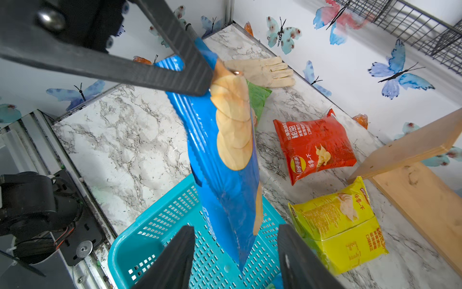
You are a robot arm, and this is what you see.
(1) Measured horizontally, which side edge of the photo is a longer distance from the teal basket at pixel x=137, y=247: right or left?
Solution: right
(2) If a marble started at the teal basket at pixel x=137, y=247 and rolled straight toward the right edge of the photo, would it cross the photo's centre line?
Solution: yes
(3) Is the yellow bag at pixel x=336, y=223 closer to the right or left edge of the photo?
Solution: right
